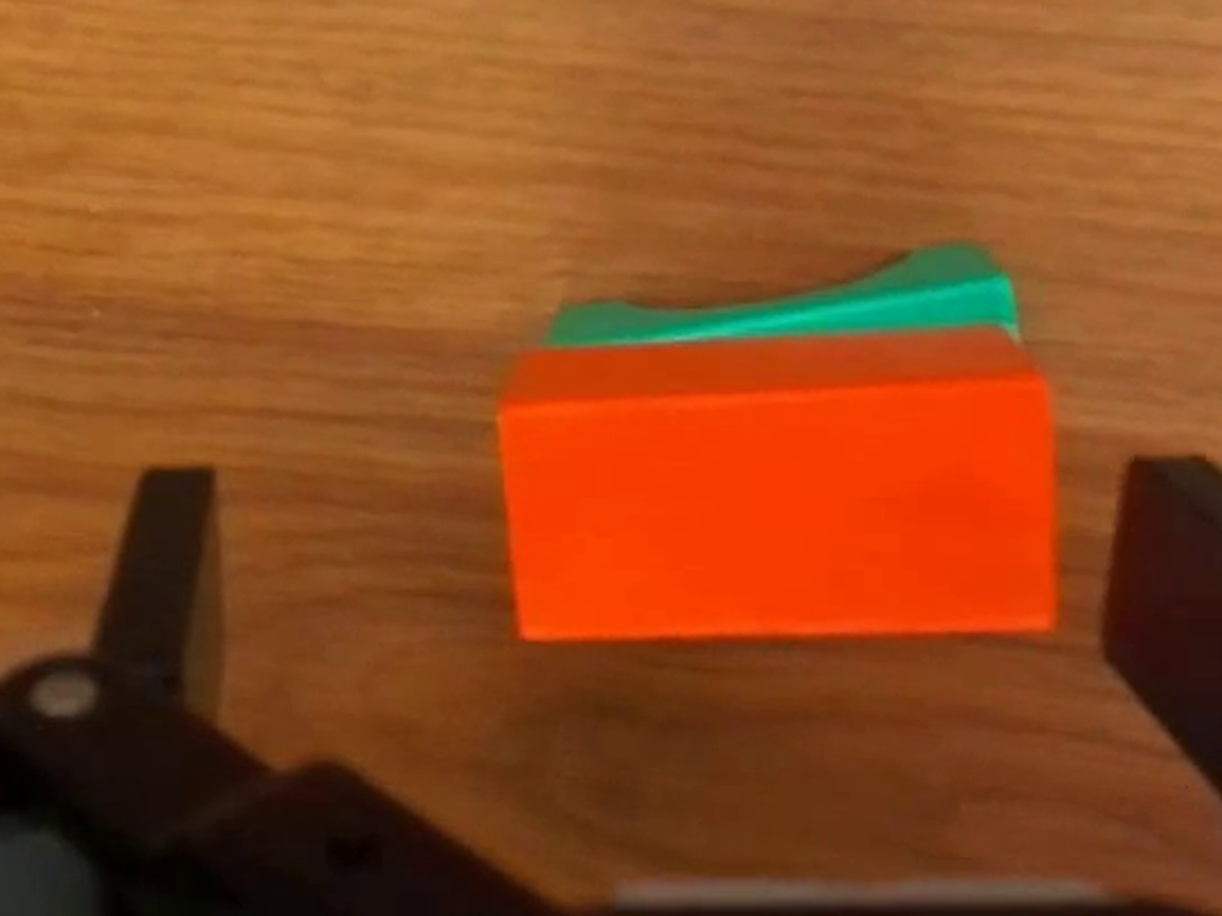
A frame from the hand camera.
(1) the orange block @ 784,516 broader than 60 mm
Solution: No
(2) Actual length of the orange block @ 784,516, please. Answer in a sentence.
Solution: That's around 62 mm.
